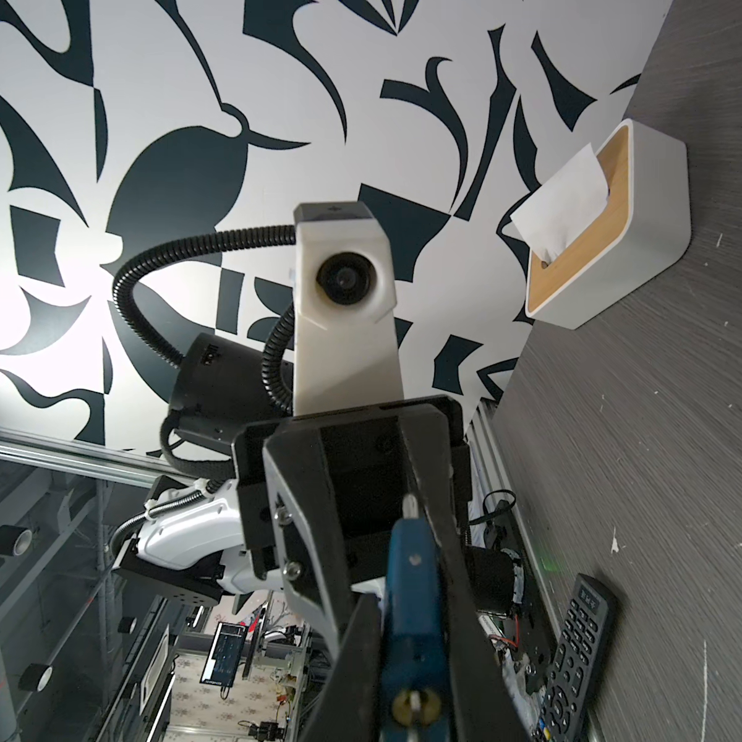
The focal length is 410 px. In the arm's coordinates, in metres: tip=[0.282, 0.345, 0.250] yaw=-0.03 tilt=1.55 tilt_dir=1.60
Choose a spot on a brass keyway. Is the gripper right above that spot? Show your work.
Brass keyway: at (412, 706)
Spot straight below the gripper: right of the image
Gap right in the image ~ 0.012 m, ignoring height (the point only appears left of the landing spot because of the viewpoint)
Gap up in the image ~ -0.023 m
Image right, in the arm's axes = (cos(yaw), sin(yaw)) = (cos(-0.03), sin(-0.03)) = (1.000, -0.030)
Image up, in the arm's axes = (-sin(yaw), cos(yaw)) = (0.030, 1.000)
Move = gap right * image right + gap up * image up = 0.012 * (1.000, -0.030) + (-0.023) * (0.030, 1.000) = (0.011, -0.023) m
New position = tip + move = (0.282, 0.345) + (0.011, -0.023) = (0.293, 0.322) m
Distance to move = sqrt(0.011**2 + (-0.023)**2) = 0.025 m
Lined up (within 0.02 m)? 0.025 >= 0.02, so no
